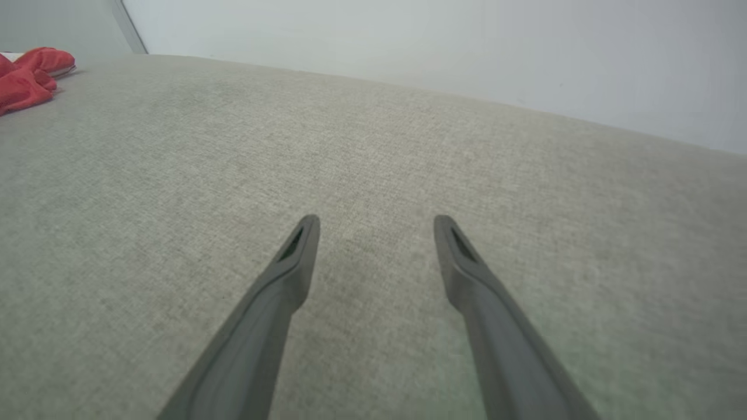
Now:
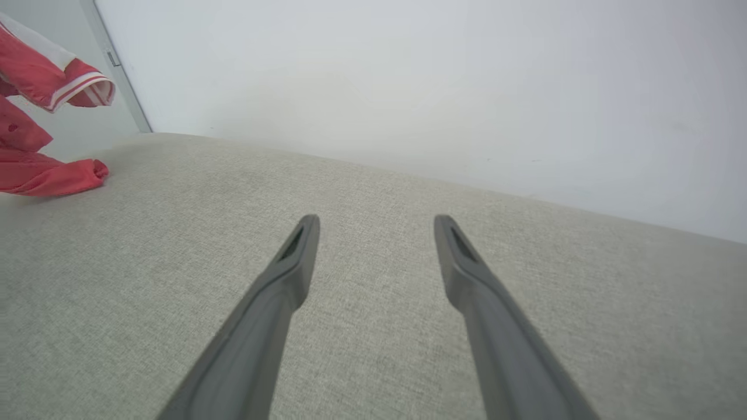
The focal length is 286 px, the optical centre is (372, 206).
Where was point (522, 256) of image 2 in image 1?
[673, 214]
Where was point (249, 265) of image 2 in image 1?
[181, 206]
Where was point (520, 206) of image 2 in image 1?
[638, 138]
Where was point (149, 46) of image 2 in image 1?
out of view
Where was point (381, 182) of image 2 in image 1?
[413, 99]
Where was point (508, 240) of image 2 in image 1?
[637, 185]
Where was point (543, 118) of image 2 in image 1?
[655, 21]
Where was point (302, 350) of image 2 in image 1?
hidden
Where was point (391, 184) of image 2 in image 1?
[429, 101]
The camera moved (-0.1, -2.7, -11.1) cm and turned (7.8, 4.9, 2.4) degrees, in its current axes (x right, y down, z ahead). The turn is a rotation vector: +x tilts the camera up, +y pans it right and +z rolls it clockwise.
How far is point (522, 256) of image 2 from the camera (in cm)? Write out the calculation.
In image 1: (673, 214)
Lens distortion: too large to triangulate
Estimated depth ≈ 24.8 cm
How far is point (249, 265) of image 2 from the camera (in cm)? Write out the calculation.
In image 1: (181, 206)
Lens distortion: small
Corrected for the turn = (181, 206) rotated by (-7.8, -4.9, -2.4) degrees = (142, 256)
Disparity in x = 142 - 249 = -107 px
Pixels from centre = 142 - 372 = -230 px
Depth = (focal length * move right - pixels from centre * move ahead) / disparity = (286 * (-0.1) - (-230) * (-11.1)) / (-107) = (-28.6 - 2553) / (-107) = -2581.6 / (-107) = 24.1 cm
